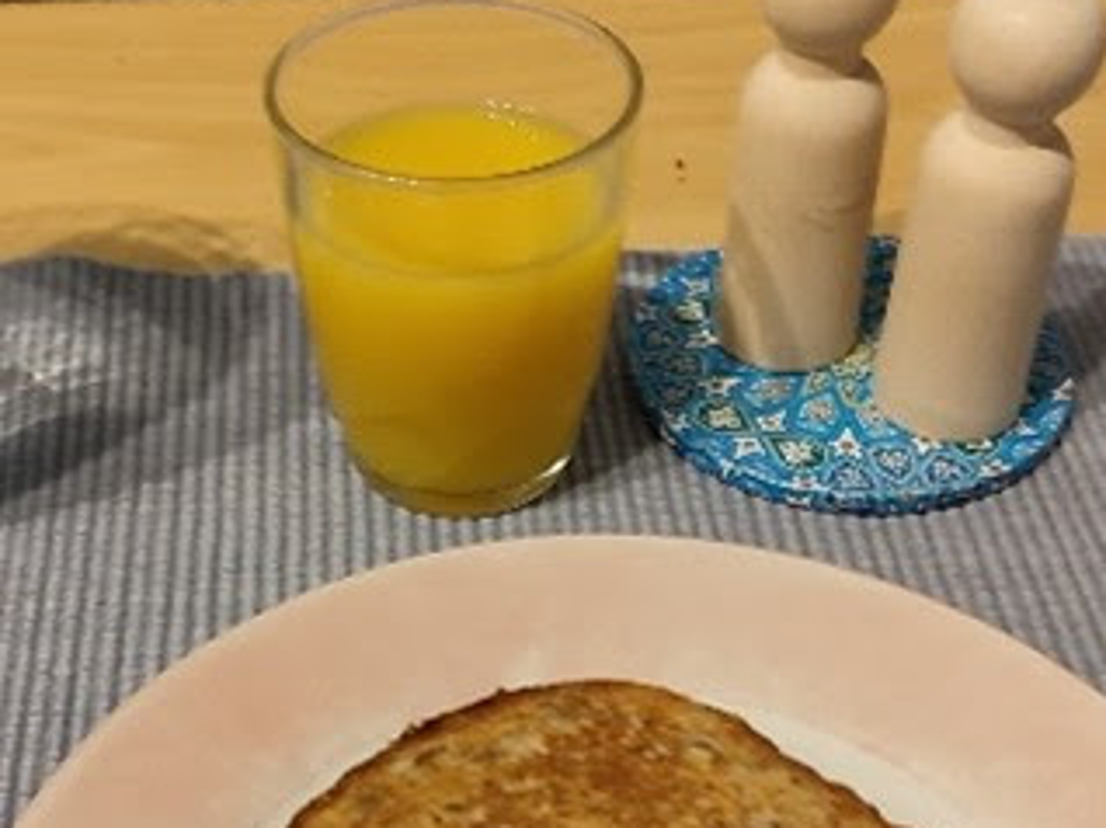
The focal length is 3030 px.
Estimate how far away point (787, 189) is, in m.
0.562
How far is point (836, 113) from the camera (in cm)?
55.4
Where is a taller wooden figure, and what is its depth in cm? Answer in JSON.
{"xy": [989, 207], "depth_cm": 54.5}
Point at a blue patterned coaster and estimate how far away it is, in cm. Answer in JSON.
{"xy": [819, 408], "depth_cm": 57.6}
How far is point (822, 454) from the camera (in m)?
0.564
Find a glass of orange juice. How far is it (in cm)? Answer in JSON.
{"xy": [457, 234], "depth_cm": 52.2}
